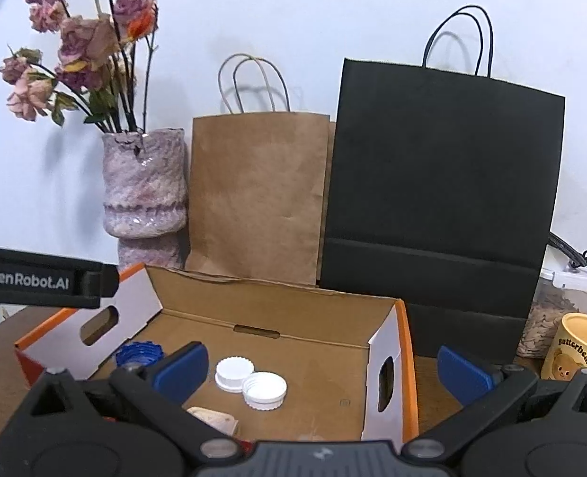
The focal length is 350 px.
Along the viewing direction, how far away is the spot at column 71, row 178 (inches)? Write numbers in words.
Twenty-five inches.
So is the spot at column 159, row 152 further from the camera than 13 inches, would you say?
Yes.
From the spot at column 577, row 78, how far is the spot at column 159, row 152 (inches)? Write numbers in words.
Twenty-four inches.
